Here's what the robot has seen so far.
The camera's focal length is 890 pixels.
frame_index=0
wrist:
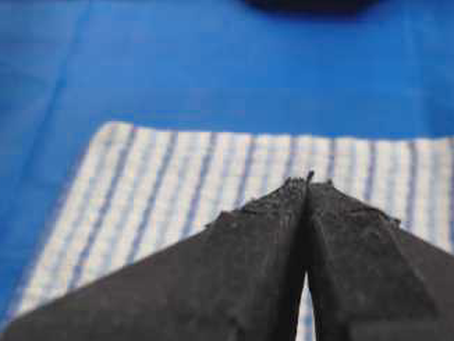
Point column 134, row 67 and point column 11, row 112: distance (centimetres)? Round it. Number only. 9
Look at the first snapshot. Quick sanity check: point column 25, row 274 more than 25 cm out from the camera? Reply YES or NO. NO
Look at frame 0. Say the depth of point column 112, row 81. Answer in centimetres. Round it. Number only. 59
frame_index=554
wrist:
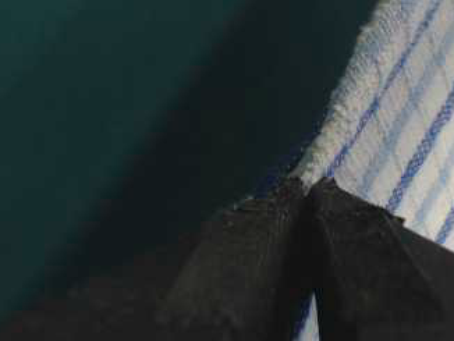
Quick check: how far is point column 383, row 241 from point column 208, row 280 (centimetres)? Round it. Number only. 3
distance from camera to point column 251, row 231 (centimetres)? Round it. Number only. 12
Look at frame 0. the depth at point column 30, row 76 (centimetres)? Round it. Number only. 59
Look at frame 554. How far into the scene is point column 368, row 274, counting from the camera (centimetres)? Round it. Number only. 11
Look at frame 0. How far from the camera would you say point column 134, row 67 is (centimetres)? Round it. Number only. 60
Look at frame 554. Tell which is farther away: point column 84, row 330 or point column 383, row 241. point column 383, row 241
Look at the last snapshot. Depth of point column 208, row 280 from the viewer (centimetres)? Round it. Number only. 11
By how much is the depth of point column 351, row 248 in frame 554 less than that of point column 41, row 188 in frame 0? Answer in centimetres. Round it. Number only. 39
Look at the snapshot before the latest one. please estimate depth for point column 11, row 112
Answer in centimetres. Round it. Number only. 56
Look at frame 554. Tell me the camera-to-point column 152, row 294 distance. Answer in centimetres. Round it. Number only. 10
